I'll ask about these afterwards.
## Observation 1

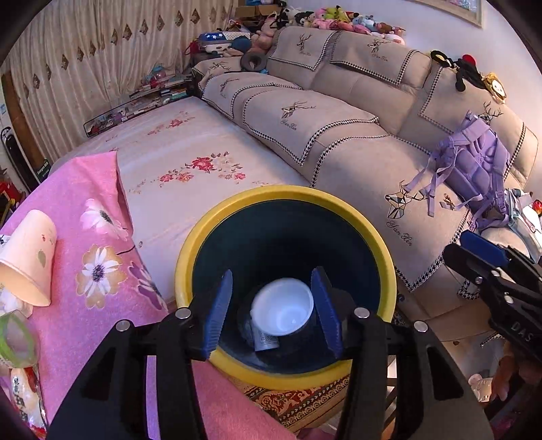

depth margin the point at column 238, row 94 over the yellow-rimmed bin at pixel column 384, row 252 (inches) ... 37.2
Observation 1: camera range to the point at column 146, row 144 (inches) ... 48.7
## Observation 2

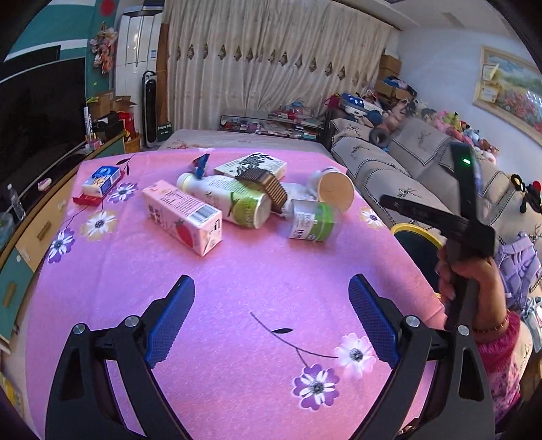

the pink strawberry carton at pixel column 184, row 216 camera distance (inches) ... 8.8
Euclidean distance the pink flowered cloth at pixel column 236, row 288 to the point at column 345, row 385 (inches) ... 6.3
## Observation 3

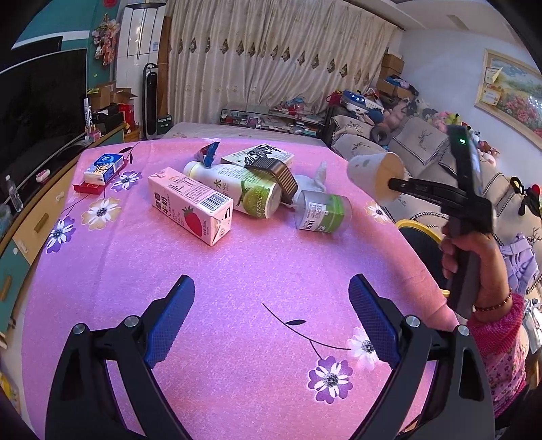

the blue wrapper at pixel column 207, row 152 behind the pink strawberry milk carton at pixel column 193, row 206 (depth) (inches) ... 3.0
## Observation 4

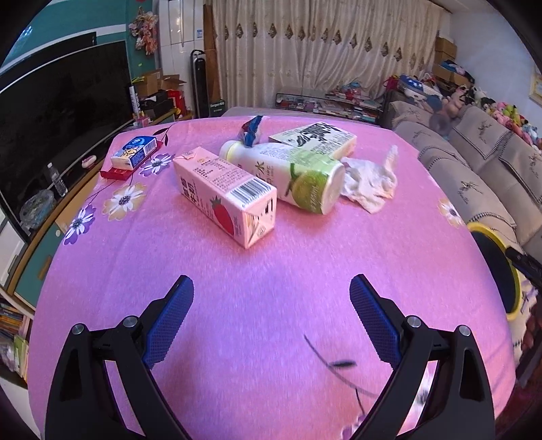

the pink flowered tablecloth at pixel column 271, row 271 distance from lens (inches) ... 6.9
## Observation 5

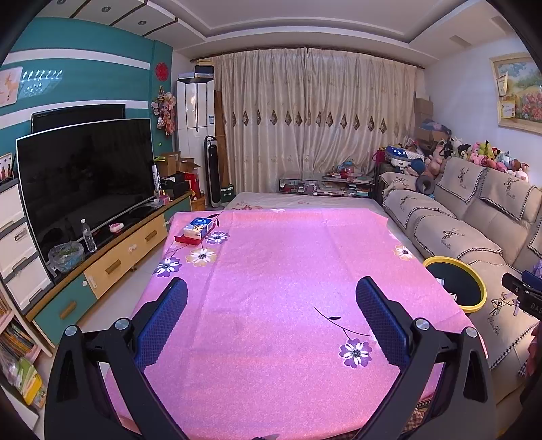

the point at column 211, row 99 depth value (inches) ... 92.1
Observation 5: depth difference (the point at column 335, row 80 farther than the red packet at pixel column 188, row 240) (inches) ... 71.1
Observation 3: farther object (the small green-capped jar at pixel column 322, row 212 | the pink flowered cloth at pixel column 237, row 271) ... small green-capped jar
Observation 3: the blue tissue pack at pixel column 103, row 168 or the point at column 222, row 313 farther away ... blue tissue pack at pixel column 103, row 168
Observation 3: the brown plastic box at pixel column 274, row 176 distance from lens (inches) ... 10.2
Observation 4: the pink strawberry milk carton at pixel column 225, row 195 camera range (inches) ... 6.4
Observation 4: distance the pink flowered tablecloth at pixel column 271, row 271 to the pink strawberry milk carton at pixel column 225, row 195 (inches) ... 2.9
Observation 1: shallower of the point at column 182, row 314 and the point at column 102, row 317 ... point at column 182, row 314
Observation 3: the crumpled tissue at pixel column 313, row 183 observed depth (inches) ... 14.1
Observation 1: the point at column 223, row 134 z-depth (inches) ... 50.4
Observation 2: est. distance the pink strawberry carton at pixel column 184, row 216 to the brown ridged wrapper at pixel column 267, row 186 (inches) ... 4.3
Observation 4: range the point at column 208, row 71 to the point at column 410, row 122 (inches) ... 90.3
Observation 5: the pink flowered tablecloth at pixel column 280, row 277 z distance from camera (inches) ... 15.1
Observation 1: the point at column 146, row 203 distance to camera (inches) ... 34.9
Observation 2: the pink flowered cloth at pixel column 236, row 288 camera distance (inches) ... 8.8
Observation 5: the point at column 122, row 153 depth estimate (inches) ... 57.9
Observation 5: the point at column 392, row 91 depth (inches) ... 85.2
